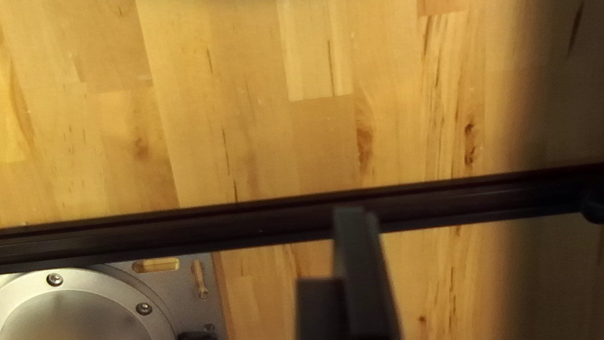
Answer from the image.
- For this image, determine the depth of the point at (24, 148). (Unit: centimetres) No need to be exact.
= 44
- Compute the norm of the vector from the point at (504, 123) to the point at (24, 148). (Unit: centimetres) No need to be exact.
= 27
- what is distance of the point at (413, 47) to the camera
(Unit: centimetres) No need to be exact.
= 43
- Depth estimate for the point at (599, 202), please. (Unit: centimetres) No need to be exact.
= 44
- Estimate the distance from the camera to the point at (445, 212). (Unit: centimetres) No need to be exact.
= 46
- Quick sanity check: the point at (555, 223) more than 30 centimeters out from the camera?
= yes
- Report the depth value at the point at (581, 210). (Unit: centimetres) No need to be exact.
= 45
